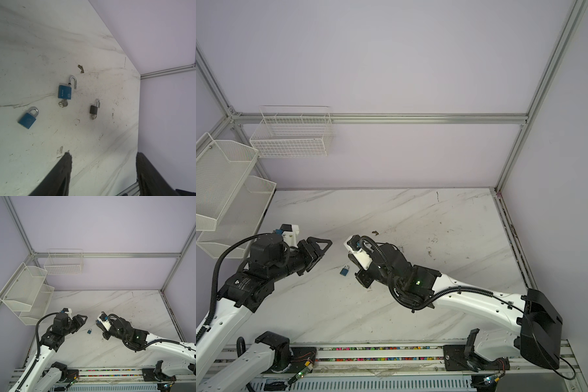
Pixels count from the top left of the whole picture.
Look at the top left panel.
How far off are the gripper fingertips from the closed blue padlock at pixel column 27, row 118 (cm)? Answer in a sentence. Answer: Right now, the closed blue padlock at pixel column 27, row 118 is 22.2 centimeters from the gripper tips.
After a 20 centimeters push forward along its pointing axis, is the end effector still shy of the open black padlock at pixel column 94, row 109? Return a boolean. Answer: True
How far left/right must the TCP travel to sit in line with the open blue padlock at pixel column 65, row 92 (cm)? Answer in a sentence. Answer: The arm's lateral step to align the jaws with the open blue padlock at pixel column 65, row 92 is 11.1 centimeters left.
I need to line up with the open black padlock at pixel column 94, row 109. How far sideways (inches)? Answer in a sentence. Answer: Taken left-right from the claw, the open black padlock at pixel column 94, row 109 is located 1.5 inches left.
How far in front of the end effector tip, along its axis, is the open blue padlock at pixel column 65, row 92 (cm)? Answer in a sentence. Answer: Along where the gripper points, the separation between its tips and the open blue padlock at pixel column 65, row 92 is 22.6 centimeters.
